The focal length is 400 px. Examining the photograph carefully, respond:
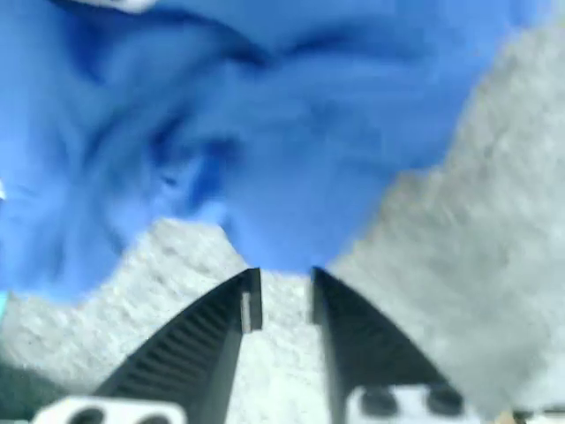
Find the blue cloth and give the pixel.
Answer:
(265,132)

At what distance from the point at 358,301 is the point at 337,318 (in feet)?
0.04

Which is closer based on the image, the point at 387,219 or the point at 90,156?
the point at 90,156

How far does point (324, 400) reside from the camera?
0.22 meters

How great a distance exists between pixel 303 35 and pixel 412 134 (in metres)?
0.05

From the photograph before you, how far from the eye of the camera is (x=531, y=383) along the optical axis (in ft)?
0.72

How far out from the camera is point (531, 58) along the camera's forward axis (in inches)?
5.66

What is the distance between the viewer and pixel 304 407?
22.0 centimetres

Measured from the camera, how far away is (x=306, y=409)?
0.724 ft

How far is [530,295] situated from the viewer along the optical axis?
7.58 inches

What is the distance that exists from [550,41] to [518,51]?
0.46 inches

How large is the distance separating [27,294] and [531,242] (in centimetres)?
22.6

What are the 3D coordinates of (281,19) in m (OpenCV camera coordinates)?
(0.000, -0.064, 0.133)

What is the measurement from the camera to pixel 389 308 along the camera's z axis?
0.631 feet

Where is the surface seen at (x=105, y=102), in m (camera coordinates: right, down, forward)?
(-0.059, -0.037, 0.134)

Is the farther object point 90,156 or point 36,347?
point 36,347

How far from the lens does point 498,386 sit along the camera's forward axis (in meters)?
0.22
